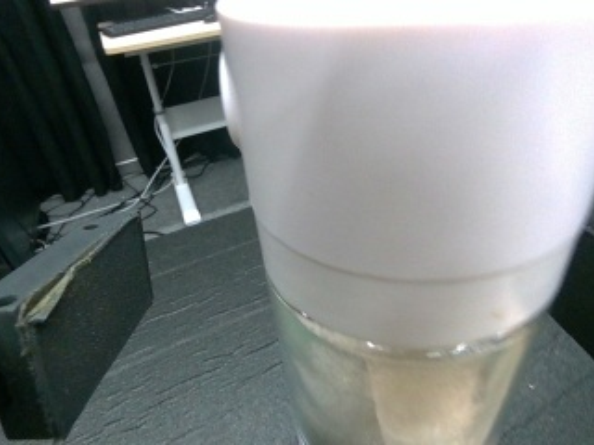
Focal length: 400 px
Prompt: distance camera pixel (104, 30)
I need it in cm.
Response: Pixel (104, 30) appears at a camera distance of 162.6cm.

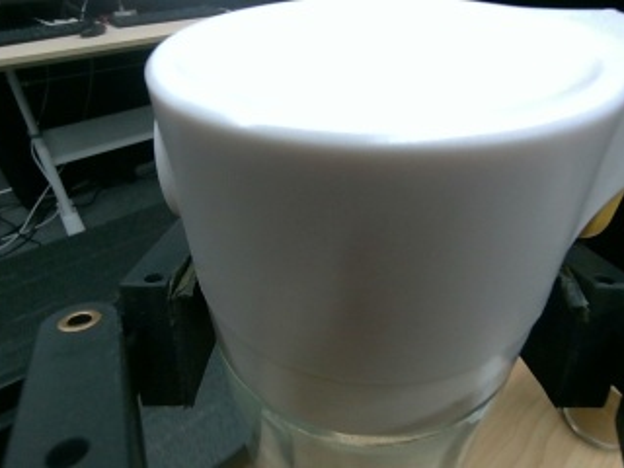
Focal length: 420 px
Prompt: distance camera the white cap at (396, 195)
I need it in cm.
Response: The white cap at (396, 195) appears at a camera distance of 4.7cm.

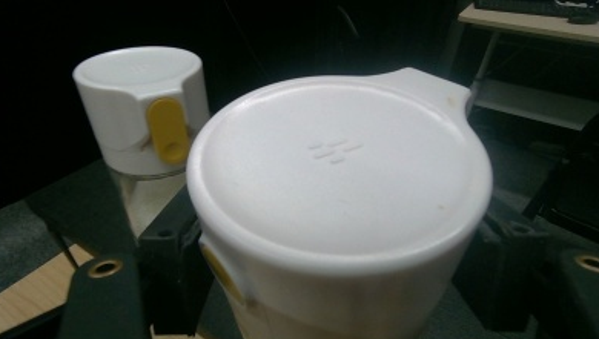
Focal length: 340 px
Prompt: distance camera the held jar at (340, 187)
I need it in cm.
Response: The held jar at (340, 187) appears at a camera distance of 6.6cm.

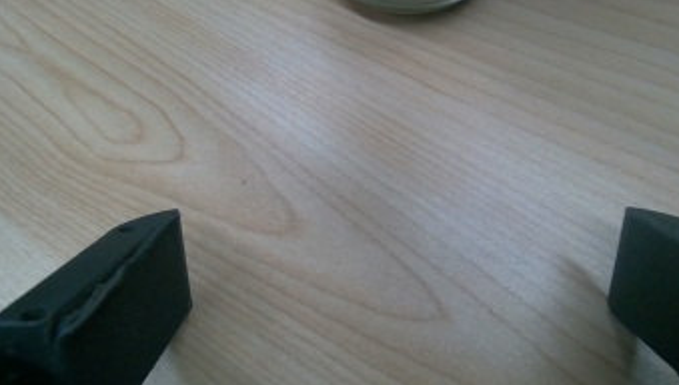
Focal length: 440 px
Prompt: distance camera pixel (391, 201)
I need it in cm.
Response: Pixel (391, 201) appears at a camera distance of 12.0cm.

